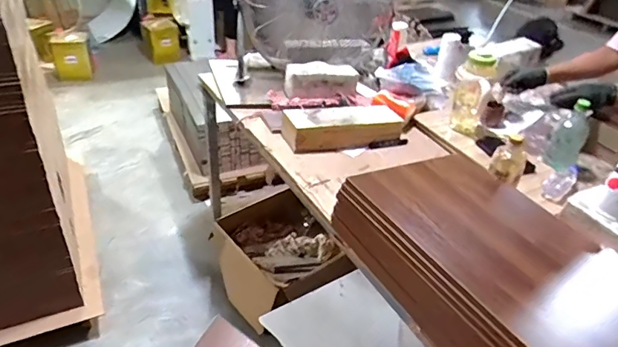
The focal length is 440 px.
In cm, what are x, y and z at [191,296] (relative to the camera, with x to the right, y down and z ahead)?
(-50.3, 52.6, 188.5)

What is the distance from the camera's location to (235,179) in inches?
98.32

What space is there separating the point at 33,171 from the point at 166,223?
100.9 cm

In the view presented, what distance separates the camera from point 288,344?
4.760ft

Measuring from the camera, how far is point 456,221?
792 millimetres

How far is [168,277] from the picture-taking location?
1961 millimetres

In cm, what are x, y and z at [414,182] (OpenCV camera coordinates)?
(21.4, 1.7, 89.0)

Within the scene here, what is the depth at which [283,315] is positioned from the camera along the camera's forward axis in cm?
151.8

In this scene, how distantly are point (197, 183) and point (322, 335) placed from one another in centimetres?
126.2

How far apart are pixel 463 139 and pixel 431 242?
0.676 m

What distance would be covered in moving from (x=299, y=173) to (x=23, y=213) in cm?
91.9

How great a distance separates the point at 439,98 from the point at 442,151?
0.749 ft

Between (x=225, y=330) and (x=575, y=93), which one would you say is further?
(x=575, y=93)

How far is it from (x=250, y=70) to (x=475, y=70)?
33.65 inches

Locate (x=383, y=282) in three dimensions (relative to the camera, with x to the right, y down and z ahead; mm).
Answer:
(141, 207, 832)

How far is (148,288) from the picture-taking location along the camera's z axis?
6.254 feet

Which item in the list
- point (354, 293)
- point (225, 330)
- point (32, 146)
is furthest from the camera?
point (354, 293)

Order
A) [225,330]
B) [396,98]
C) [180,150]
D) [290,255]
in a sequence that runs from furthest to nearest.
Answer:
[180,150] > [290,255] > [396,98] > [225,330]

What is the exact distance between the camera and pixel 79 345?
5.262ft

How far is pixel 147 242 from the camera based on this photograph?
7.170 ft

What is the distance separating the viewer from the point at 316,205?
41.18 inches

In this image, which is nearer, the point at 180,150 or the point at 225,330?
the point at 225,330

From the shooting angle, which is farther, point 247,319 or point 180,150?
point 180,150
